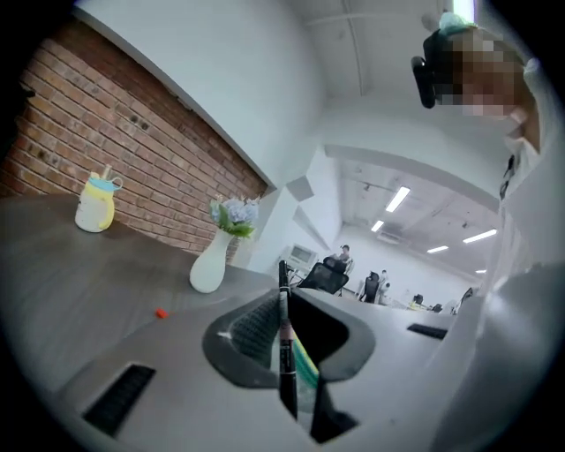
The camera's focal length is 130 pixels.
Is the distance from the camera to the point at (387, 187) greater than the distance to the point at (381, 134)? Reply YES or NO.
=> YES
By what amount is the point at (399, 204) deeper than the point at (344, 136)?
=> 5.8 ft
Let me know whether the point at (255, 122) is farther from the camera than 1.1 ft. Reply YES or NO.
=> YES
